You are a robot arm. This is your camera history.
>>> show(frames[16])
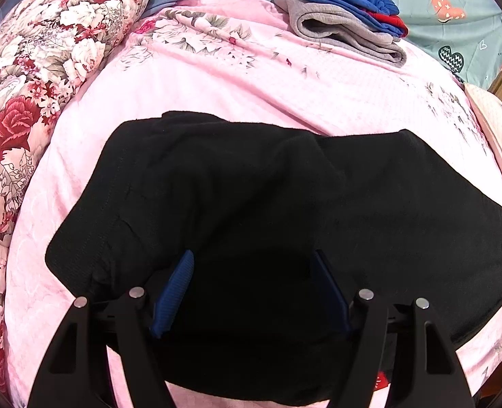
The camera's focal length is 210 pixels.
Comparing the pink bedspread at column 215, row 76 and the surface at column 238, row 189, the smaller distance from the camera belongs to the surface at column 238, row 189.
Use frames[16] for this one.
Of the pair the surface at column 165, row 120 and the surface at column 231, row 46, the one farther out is the surface at column 231, row 46.
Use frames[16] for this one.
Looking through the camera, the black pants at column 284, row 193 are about 121 millimeters away.
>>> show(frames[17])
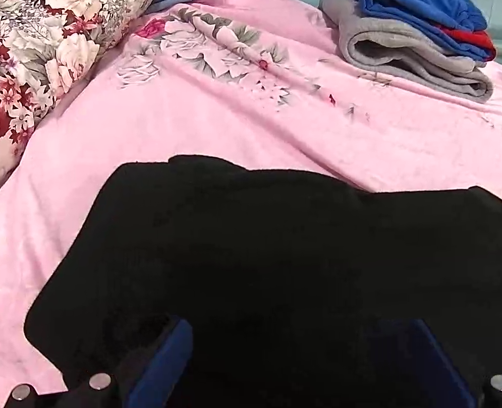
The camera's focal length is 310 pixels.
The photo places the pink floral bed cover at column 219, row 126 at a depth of 264 millimeters.
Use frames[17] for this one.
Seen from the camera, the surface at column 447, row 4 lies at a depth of 307 millimeters.
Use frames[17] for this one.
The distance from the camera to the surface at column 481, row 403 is 51 millimeters.
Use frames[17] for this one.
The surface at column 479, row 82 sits 327 millimeters from the camera.
